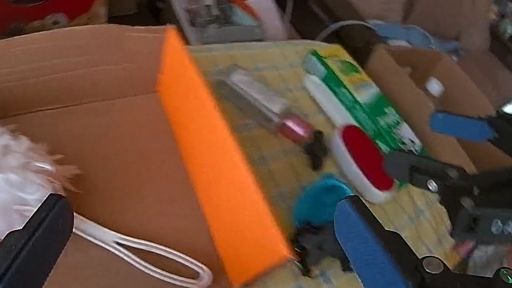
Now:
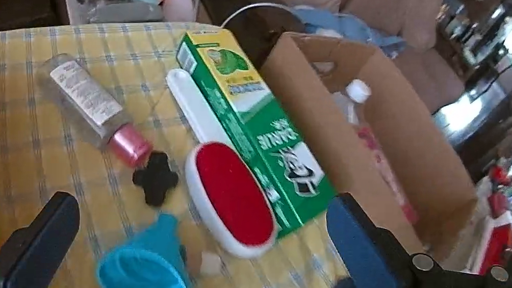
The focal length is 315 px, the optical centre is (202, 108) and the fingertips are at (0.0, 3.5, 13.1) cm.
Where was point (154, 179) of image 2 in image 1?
[315, 151]
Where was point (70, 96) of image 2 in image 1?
[251, 94]
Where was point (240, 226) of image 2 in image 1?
[377, 179]
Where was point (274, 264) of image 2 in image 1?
[395, 210]
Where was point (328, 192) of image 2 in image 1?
[426, 155]
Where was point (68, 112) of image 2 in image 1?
[246, 107]
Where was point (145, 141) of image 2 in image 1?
[308, 124]
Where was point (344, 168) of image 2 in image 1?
[433, 140]
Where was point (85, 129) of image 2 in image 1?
[262, 118]
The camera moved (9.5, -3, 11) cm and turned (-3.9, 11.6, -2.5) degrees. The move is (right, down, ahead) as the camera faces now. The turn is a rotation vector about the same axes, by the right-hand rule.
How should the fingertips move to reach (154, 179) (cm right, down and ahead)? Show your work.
In image 1: (315, 151)
Lens distortion: too large to triangulate
Depth ≈ 24.1 cm
Right of the camera = (x − centre x) × depth / focal length = (154 − 202) × 24.1 / 315 = -3.7 cm
Down from the camera = (y − centre y) × depth / focal length = (179 − 108) × 24.1 / 315 = 5.4 cm
Offset = (right, down, depth) − fingertips = (-3.7, 5.4, 24.1) − (0.0, 3.5, 13.1) = (-3.7, 1.9, 11.0) cm
Is that point where the fingertips would close? no
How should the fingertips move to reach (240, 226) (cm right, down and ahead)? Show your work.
In image 1: (377, 179)
Lens distortion: too large to triangulate
Depth ≈ 23.6 cm
Right of the camera ≈ 3.0 cm
Down from the camera ≈ 9.3 cm
Offset = (right, down, depth) − fingertips = (3.0, 9.3, 23.6) − (0.0, 3.5, 13.1) = (3.0, 5.8, 10.5) cm
Is that point where the fingertips would close? no
